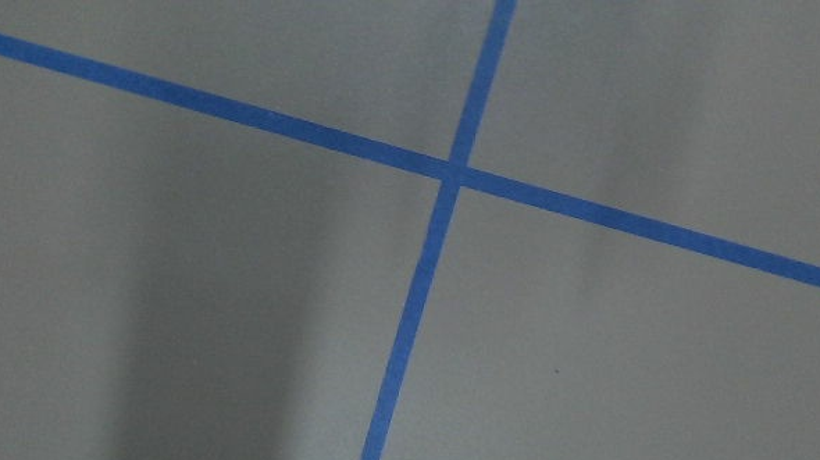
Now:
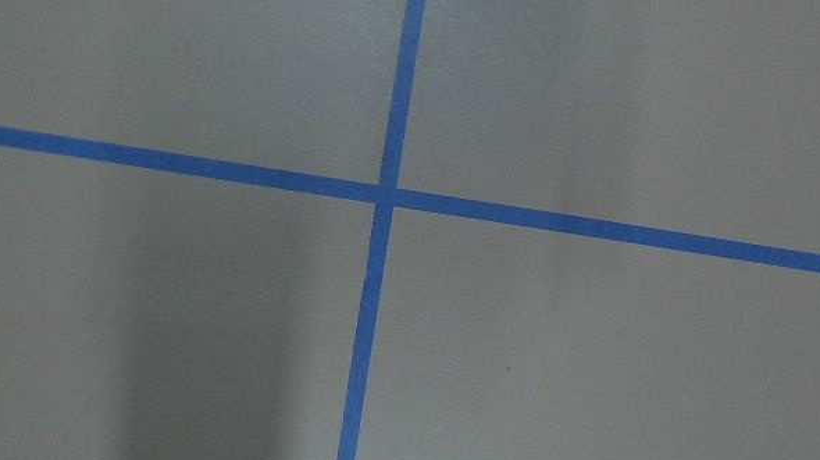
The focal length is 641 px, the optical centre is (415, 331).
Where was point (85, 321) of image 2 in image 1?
[121, 266]
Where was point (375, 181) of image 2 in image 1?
[446, 157]
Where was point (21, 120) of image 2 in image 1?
[75, 41]
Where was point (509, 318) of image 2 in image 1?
[564, 320]
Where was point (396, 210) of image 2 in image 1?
[463, 190]
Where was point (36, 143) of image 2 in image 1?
[89, 68]
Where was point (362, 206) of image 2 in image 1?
[427, 181]
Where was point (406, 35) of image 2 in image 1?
[499, 2]
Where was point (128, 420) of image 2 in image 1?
[154, 374]
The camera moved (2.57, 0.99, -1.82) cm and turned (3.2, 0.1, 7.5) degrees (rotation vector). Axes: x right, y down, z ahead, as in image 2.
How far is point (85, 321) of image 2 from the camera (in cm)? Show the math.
Match in image 1: (121, 266)
Lens distortion: small
With the camera's turn undone = (121, 266) rotated by (-3.2, -0.1, -7.5) degrees = (117, 341)
Shift in x = 117 - 85 = 32 px
Pixels from centre = 117 - 415 = -298 px
Depth = (focal length * move right - pixels from centre * move ahead) / shift = (641 * 2.57 - (-298) * (-1.82)) / 32 = (1647.37 - 542.36) / 32 = 1105.01 / 32 = 34.5 cm
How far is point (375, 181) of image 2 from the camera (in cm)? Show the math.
Match in image 1: (446, 157)
Lens distortion: small
With the camera's turn undone = (446, 157) rotated by (-3.2, -0.1, -7.5) degrees = (424, 192)
Shift in x = 424 - 375 = 49 px
Pixels from centre = 424 - 415 = 9 px
Depth = (focal length * move right - pixels from centre * move ahead) / shift = (641 * 2.57 - 9 * (-1.82)) / 49 = (1647.37 - (-16.38)) / 49 = 1663.75 / 49 = 34.0 cm
